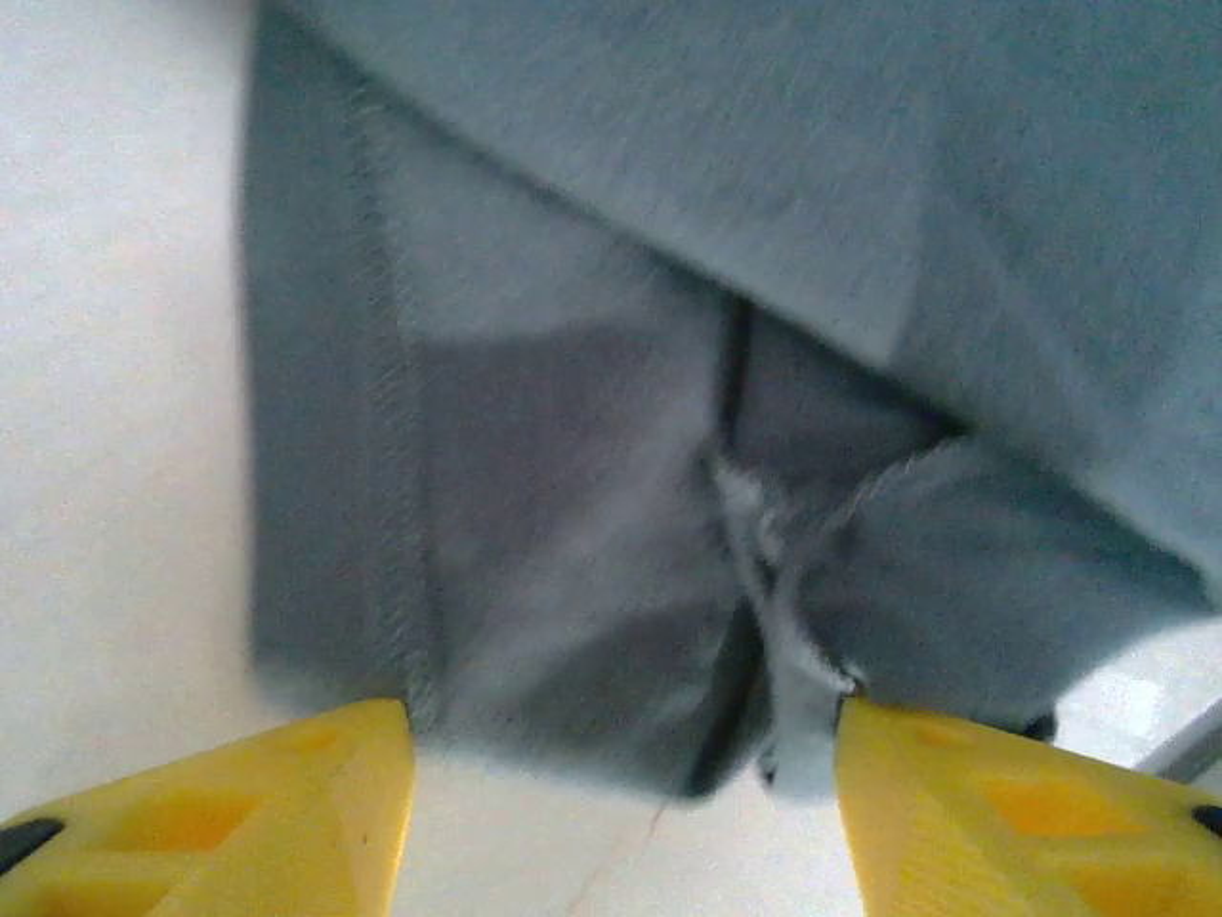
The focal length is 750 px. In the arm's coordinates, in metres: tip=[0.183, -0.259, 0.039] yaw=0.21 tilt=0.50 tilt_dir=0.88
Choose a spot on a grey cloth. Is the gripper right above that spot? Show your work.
Grey cloth: pixel (510, 201)
Where the gripper would land: (581, 686)
Error right in the picture ~ -0.008 m
Error up in the picture ~ 0.066 m
Picture right, in the arm's axes = (cos(yaw), sin(yaw)) = (cos(0.21), sin(0.21)) = (0.978, 0.208)
Picture up, in the arm's axes = (-sin(yaw), cos(yaw)) = (-0.208, 0.978)
Move = error right * picture right + error up * picture up = -0.008 * (0.978, 0.208) + 0.066 * (-0.208, 0.978) = (-0.022, 0.063) m
Goal = tip + move = (0.183, -0.259) + (-0.022, 0.063) = (0.161, -0.196) m
Distance to move = sqrt((-0.022)**2 + 0.063**2) = 0.067 m
Lined up (within 0.02 m)? 0.067 >= 0.02, so no
